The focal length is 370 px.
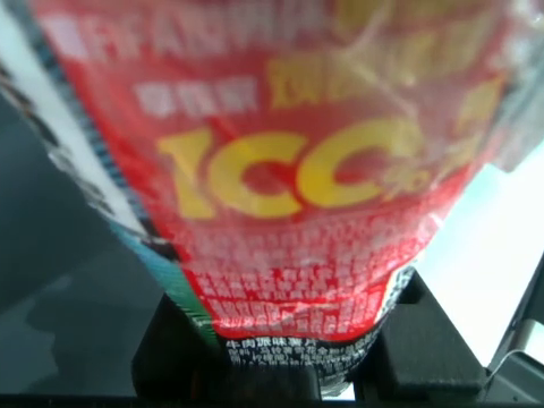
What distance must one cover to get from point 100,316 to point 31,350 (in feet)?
0.14

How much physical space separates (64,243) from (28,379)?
9.2 centimetres

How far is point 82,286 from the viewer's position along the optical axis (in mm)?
249

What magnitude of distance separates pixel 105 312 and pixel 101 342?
20 mm

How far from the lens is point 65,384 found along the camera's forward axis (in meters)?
0.21

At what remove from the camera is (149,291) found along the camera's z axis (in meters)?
0.26

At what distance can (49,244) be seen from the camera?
0.853ft

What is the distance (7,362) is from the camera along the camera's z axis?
8.34 inches

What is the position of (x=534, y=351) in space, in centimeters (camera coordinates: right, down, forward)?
(25.0, 14.1, 36.2)

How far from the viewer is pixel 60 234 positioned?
0.27 meters

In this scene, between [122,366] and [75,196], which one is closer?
[122,366]

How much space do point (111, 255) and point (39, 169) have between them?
10.1cm

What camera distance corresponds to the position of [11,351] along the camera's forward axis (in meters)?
0.21

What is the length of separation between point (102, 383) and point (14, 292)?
86mm

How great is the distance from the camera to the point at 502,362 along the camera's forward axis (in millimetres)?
369

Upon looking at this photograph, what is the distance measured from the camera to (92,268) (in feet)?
0.85

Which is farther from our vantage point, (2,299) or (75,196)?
(75,196)

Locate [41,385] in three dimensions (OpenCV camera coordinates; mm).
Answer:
(-135, 107, 209)

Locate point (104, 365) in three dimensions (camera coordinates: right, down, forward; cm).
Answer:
(-10.4, 10.0, 22.4)

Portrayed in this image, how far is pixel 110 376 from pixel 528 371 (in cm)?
37.1
